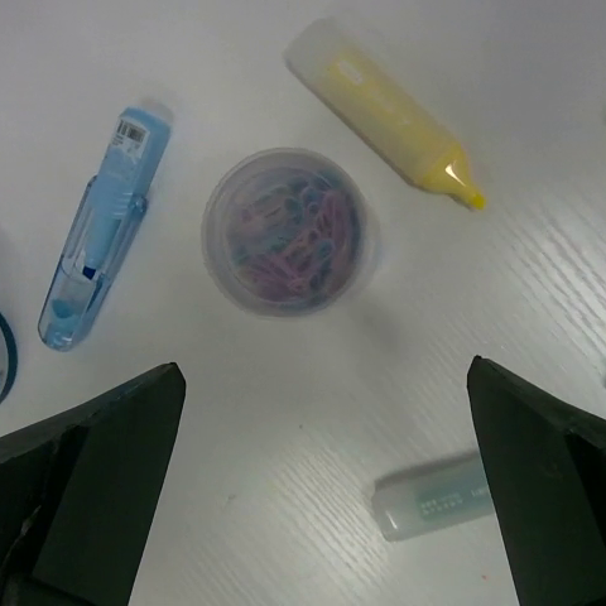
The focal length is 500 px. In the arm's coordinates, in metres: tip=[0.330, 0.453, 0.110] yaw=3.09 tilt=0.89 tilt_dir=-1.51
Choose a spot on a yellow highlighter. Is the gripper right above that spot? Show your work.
Yellow highlighter: at (323, 57)
Where the gripper would land: (353, 351)
Gap right in the picture ≈ -0.009 m
Gap up in the picture ≈ 0.123 m
Picture right, in the arm's axes = (cos(yaw), sin(yaw)) = (cos(3.09), sin(3.09)) = (-0.999, 0.052)
Picture up, in the arm's axes = (-sin(yaw), cos(yaw)) = (-0.052, -0.999)
Move = gap right × picture right + gap up × picture up = -0.009 × (-0.999, 0.052) + 0.123 × (-0.052, -0.999) = (0.003, -0.123) m
New position = tip + move = (0.330, 0.453) + (0.003, -0.123) = (0.333, 0.330) m
Distance to move = √(0.003² + (-0.123)²) = 0.123 m
Lined up (within 0.02 m)? 0.123 ≥ 0.02, so no
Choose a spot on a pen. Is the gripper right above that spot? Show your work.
Pen: at (114, 205)
Where the gripper would land: (353, 351)
Gap right in the picture ≈ -0.103 m
Gap up in the picture ≈ 0.065 m
Picture right, in the arm's axes = (cos(yaw), sin(yaw)) = (cos(3.09), sin(3.09)) = (-0.999, 0.052)
Picture up, in the arm's axes = (-sin(yaw), cos(yaw)) = (-0.052, -0.999)
Move = gap right × picture right + gap up × picture up = -0.103 × (-0.999, 0.052) + 0.065 × (-0.052, -0.999) = (0.100, -0.070) m
New position = tip + move = (0.330, 0.453) + (0.100, -0.070) = (0.430, 0.383) m
Distance to move = √(0.100² + (-0.070)²) = 0.122 m
Lined up (within 0.02 m)? 0.122 ≥ 0.02, so no
